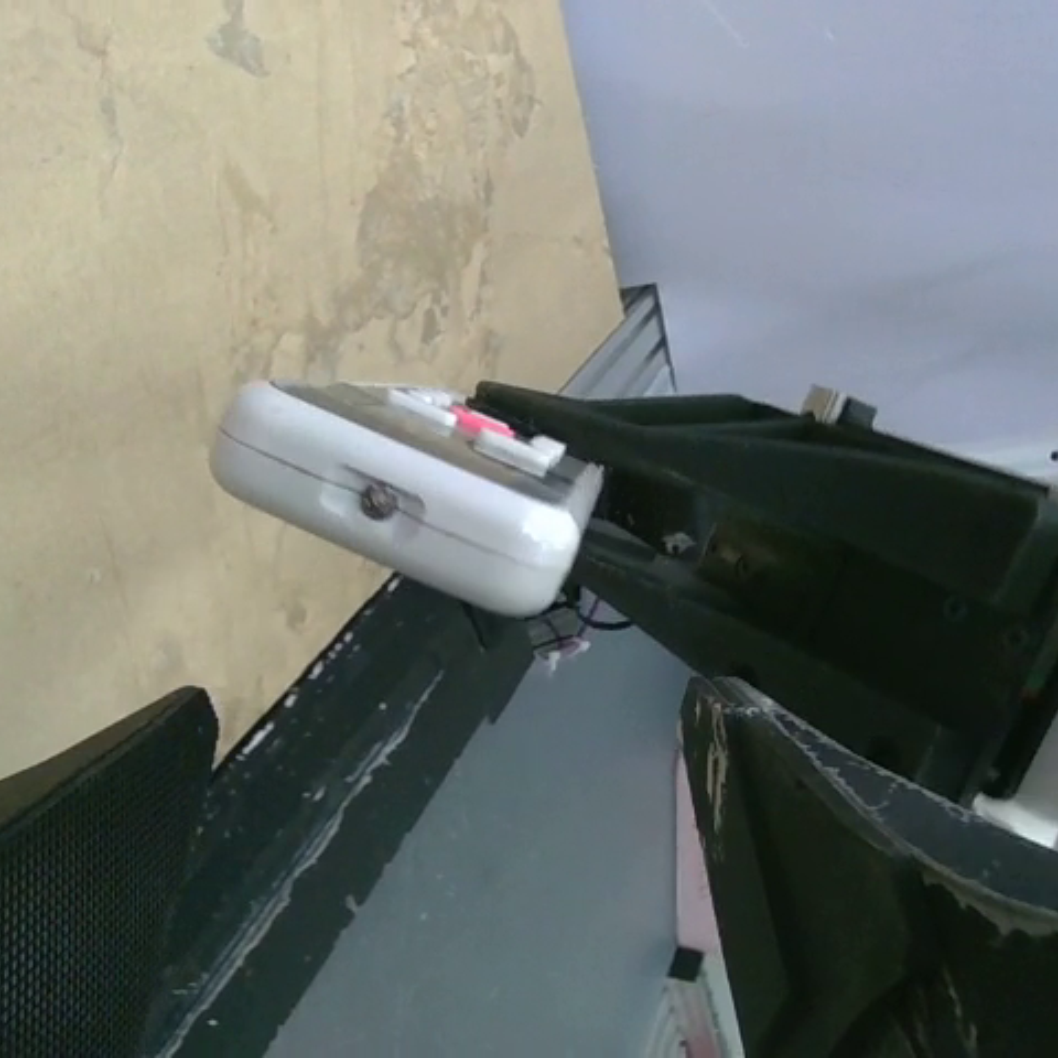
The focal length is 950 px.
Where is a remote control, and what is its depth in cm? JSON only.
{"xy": [455, 497], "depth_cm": 12.5}
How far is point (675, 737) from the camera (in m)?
0.850
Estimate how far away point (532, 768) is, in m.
0.606
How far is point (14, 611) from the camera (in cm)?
30.3
